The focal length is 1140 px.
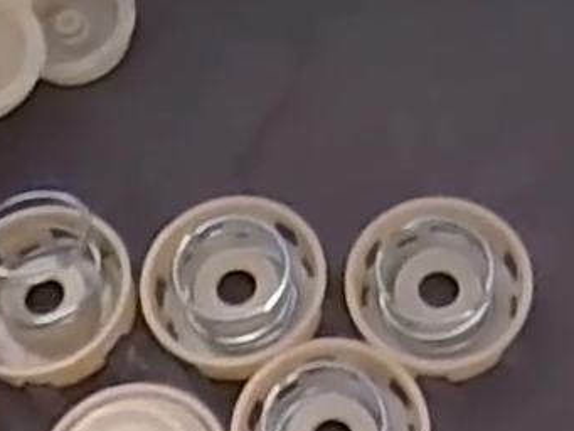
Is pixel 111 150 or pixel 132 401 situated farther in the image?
pixel 111 150

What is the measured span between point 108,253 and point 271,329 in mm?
66

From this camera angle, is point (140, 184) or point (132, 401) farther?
point (140, 184)

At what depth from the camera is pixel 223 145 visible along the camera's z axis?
0.46m

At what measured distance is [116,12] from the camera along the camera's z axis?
470 millimetres

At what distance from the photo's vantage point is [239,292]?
0.41m

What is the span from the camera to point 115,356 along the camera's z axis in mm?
414

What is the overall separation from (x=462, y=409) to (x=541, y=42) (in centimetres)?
16.5

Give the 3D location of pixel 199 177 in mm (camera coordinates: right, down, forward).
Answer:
(-34, -15, 450)

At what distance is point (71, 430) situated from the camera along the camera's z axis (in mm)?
374

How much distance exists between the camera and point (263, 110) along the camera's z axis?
18.22 inches

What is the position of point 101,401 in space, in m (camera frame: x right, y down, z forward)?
(-0.060, 0.061, 0.382)

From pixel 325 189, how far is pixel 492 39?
0.10 meters

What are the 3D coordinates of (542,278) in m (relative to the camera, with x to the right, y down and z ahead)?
(0.095, 0.024, 0.419)

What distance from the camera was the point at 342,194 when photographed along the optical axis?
0.44m

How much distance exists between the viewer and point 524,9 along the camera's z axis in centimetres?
47.2

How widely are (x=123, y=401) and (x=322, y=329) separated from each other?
0.07m

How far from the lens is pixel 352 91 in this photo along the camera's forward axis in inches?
18.21
